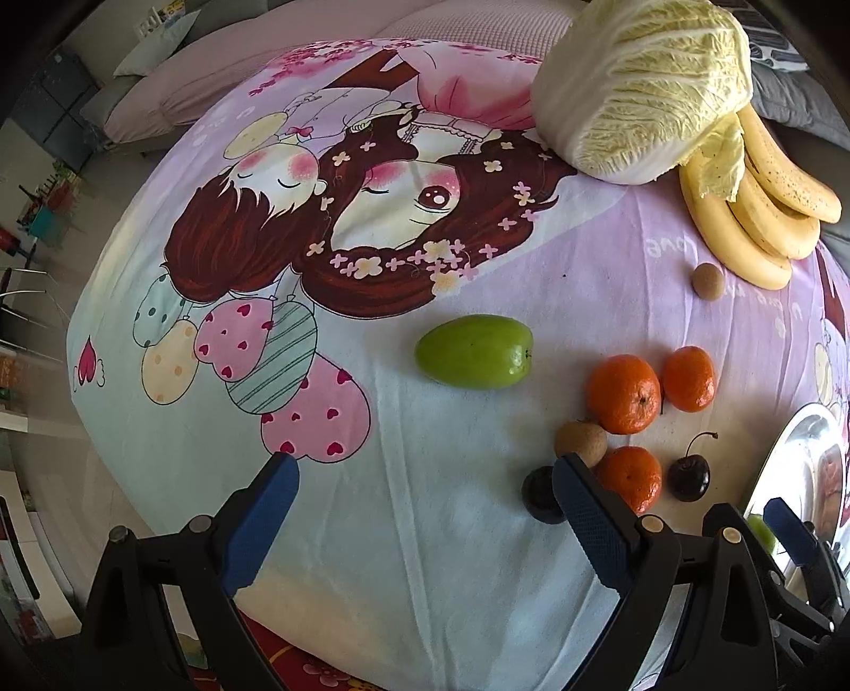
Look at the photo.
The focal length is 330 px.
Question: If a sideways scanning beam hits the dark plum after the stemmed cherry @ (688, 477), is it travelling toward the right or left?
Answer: Left

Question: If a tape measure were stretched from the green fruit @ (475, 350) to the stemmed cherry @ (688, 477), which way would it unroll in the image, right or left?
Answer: Right

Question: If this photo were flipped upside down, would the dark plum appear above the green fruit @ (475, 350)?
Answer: Yes

